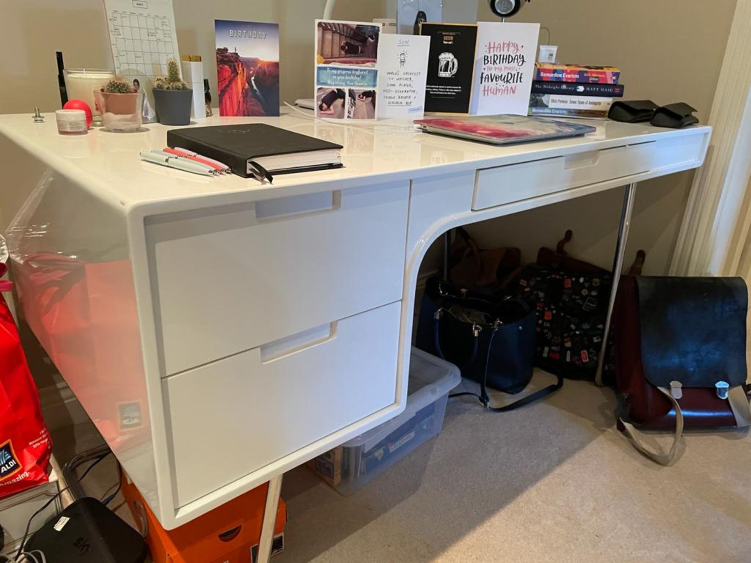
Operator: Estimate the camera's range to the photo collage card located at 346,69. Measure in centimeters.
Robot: about 141 cm
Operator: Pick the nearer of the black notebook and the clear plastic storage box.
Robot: the black notebook
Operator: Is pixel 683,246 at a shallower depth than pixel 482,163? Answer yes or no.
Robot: no
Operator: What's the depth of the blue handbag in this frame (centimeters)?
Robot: about 171 cm
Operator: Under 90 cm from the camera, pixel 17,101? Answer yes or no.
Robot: no
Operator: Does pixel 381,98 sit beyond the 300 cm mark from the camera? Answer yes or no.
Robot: no
